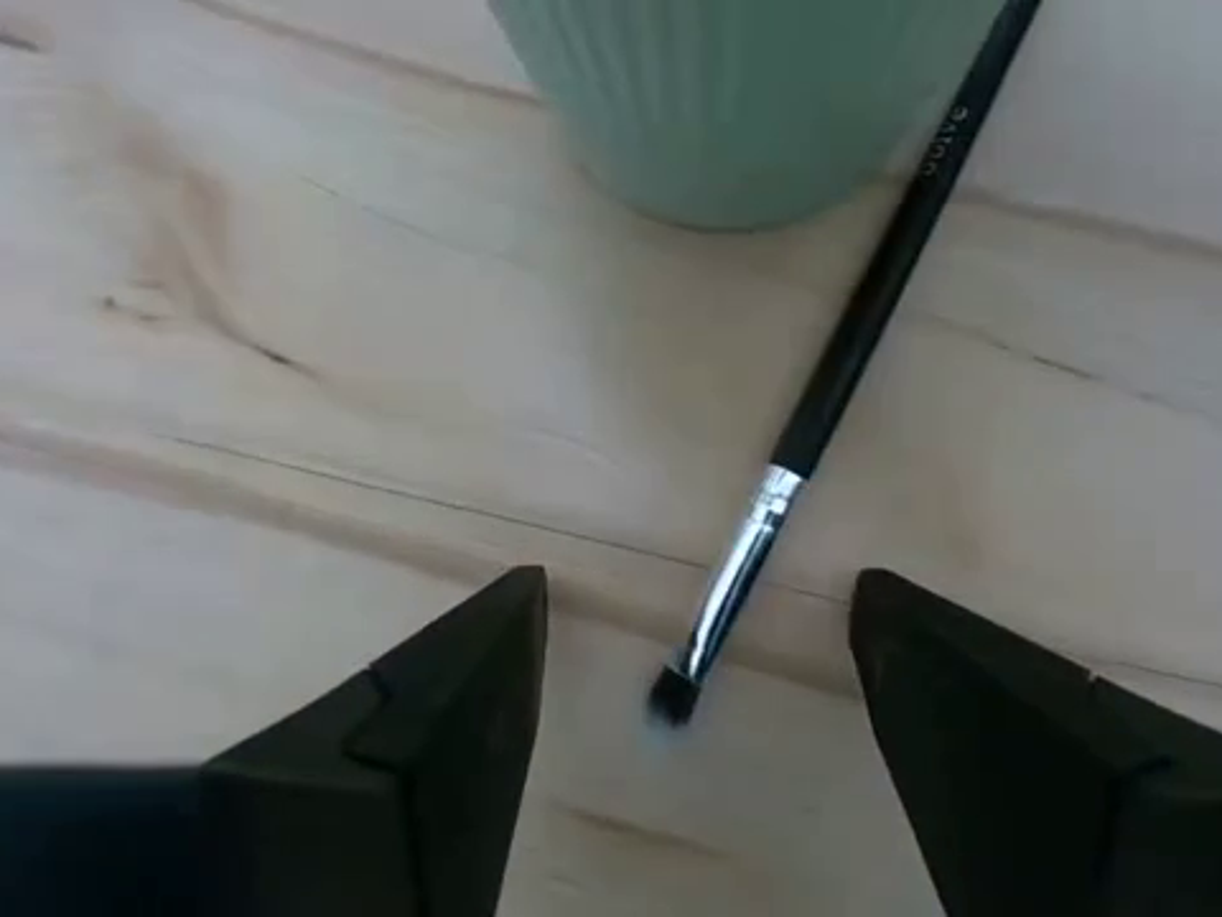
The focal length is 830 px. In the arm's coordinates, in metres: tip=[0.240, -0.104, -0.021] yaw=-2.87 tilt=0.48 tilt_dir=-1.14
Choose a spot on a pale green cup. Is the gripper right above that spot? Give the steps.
Pale green cup: at (737, 103)
Going straight down, the gripper lands at: (709, 604)
Gap right in the image ≈ 0.003 m
Gap up in the image ≈ 0.049 m
Image right, in the arm's axes = (cos(yaw), sin(yaw)) = (cos(-2.87), sin(-2.87)) = (-0.963, -0.268)
Image up, in the arm's axes = (-sin(yaw), cos(yaw)) = (0.268, -0.963)
Move = gap right × image right + gap up × image up = 0.003 × (-0.963, -0.268) + 0.049 × (0.268, -0.963) = (0.010, -0.048) m
Target = tip + move = (0.240, -0.104) + (0.010, -0.048) = (0.250, -0.152) m
Distance to move = √(0.010² + (-0.048)²) = 0.049 m
Lined up (within 0.02 m)? 0.049 ≥ 0.02, so no
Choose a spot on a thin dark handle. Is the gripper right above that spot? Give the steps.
Thin dark handle: at (877, 291)
Going straight down, the gripper lands at: (709, 604)
Gap right in the image ≈ 0.023 m
Gap up in the image ≈ 0.041 m
Image right, in the arm's axes = (cos(yaw), sin(yaw)) = (cos(-2.87), sin(-2.87)) = (-0.963, -0.268)
Image up, in the arm's axes = (-sin(yaw), cos(yaw)) = (0.268, -0.963)
Move = gap right × image right + gap up × image up = 0.023 × (-0.963, -0.268) + 0.041 × (0.268, -0.963) = (-0.011, -0.046) m
Target = tip + move = (0.240, -0.104) + (-0.011, -0.046) = (0.229, -0.150) m
Distance to move = √((-0.011)² + (-0.046)²) = 0.047 m
Lined up (within 0.02 m)? 0.047 ≥ 0.02, so no
